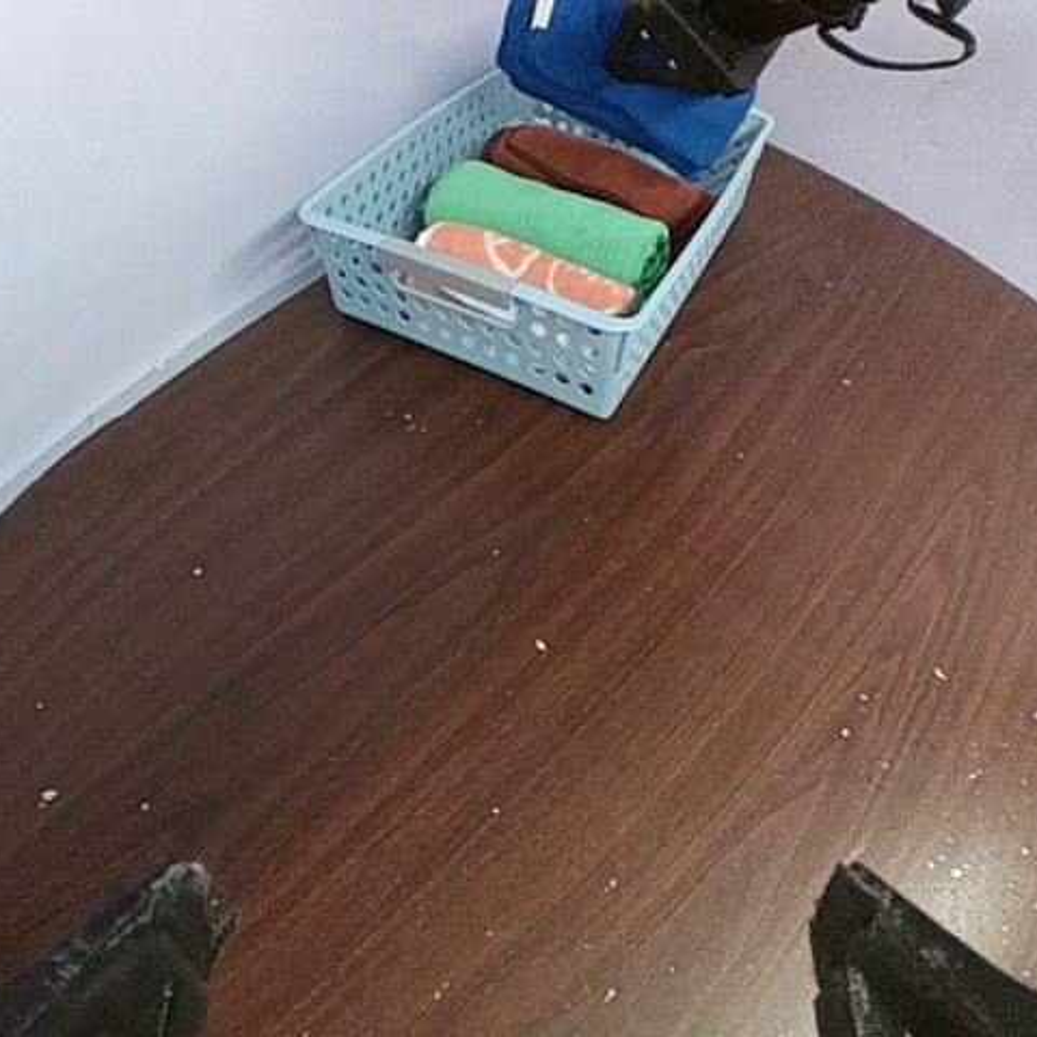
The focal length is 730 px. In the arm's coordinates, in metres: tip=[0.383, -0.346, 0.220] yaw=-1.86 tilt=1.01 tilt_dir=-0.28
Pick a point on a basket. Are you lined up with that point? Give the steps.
Basket: at (554, 346)
Going straight down, the gripper lands at: (515, 947)
Error right in the picture ≈ 0.018 m
Error up in the picture ≈ 0.275 m
Picture right, in the arm's axes = (cos(yaw), sin(yaw)) = (cos(-1.86), sin(-1.86)) = (-0.285, -0.958)
Picture up, in the arm's axes = (-sin(yaw), cos(yaw)) = (0.958, -0.285)
Move = error right × picture right + error up × picture up = 0.018 × (-0.285, -0.958) + 0.275 × (0.958, -0.285) = (0.258, -0.096) m
Goal = tip + move = (0.383, -0.346) + (0.258, -0.096) = (0.641, -0.442) m
Distance to move = √(0.258² + (-0.096)²) = 0.275 m
Lined up (within 0.02 m)? 0.275 ≥ 0.02, so no
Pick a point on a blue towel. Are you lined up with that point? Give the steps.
Blue towel: at (554, 63)
Going straight down, the gripper lands at: (515, 947)
Error right in the picture ≈ 0.023 m
Error up in the picture ≈ 0.421 m
Picture right, in the arm's axes = (cos(yaw), sin(yaw)) = (cos(-1.86), sin(-1.86)) = (-0.285, -0.958)
Picture up, in the arm's axes = (-sin(yaw), cos(yaw)) = (0.958, -0.285)
Move = error right × picture right + error up × picture up = 0.023 × (-0.285, -0.958) + 0.421 × (0.958, -0.285) = (0.397, -0.142) m
Goal = tip + move = (0.383, -0.346) + (0.397, -0.142) = (0.780, -0.488) m
Distance to move = √(0.397² + (-0.142)²) = 0.422 m
Lined up (within 0.02 m)? 0.422 ≥ 0.02, so no
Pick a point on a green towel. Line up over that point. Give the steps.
Green towel: at (605, 238)
Going straight down, the gripper lands at: (515, 947)
Error right in the picture ≈ 0.049 m
Error up in the picture ≈ 0.339 m
Picture right, in the arm's axes = (cos(yaw), sin(yaw)) = (cos(-1.86), sin(-1.86)) = (-0.285, -0.958)
Picture up, in the arm's axes = (-sin(yaw), cos(yaw)) = (0.958, -0.285)
Move = error right × picture right + error up × picture up = 0.049 × (-0.285, -0.958) + 0.339 × (0.958, -0.285) = (0.311, -0.144) m
Goal = tip + move = (0.383, -0.346) + (0.311, -0.144) = (0.694, -0.490) m
Distance to move = √(0.311² + (-0.144)²) = 0.343 m
Lined up already (within 0.02 m)? 0.343 ≥ 0.02, so no
